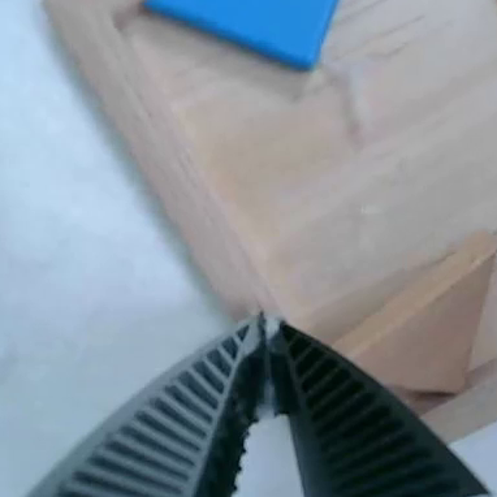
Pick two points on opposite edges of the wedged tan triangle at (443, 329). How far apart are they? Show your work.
Physical size ≈ 2.3 cm
Opposite edges: (408, 285), (469, 361)
Apparent size = √((469 − 408)² + (361 − 285)²) = 97 px
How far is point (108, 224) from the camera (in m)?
0.120
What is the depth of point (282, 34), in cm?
11.1
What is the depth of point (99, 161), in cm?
11.7
